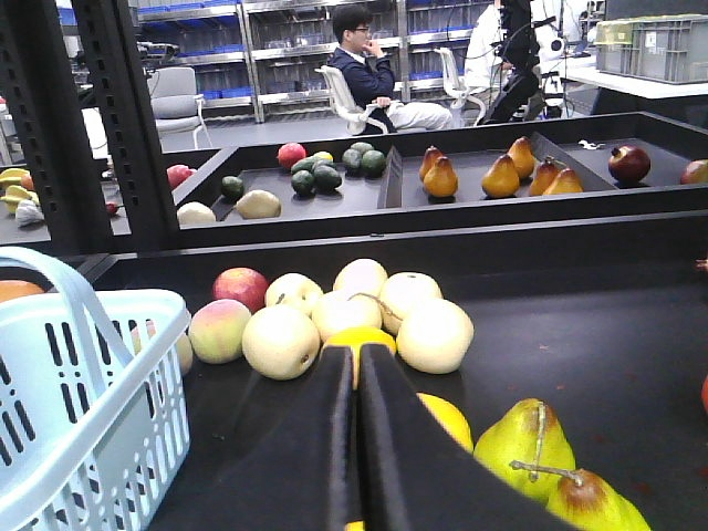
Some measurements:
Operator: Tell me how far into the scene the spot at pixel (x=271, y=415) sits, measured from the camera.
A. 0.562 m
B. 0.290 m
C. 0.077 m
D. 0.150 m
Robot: A
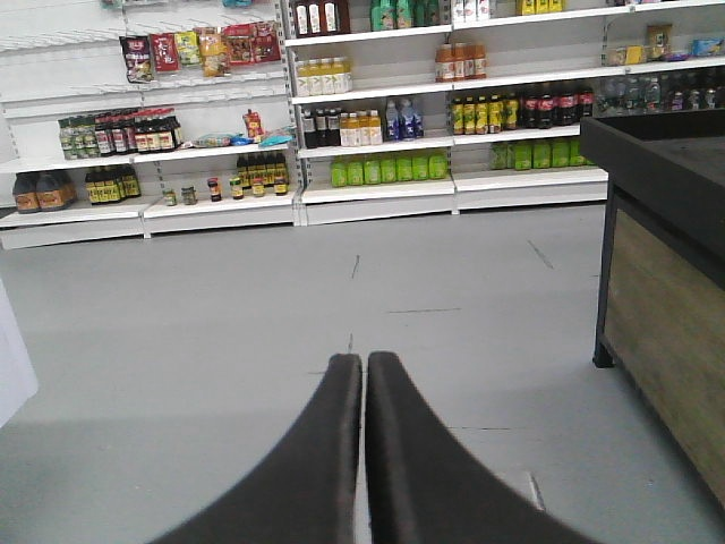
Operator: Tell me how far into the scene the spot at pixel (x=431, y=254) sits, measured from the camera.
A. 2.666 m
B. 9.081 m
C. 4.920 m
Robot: A
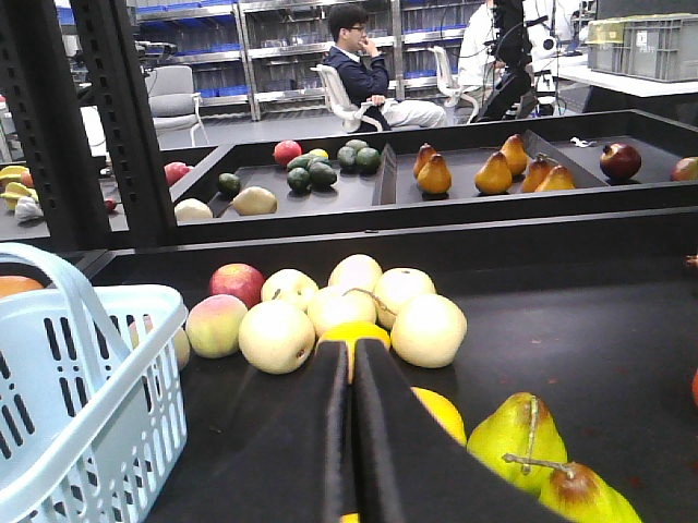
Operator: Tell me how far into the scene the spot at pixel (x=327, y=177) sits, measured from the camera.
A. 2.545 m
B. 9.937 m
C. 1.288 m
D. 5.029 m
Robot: C
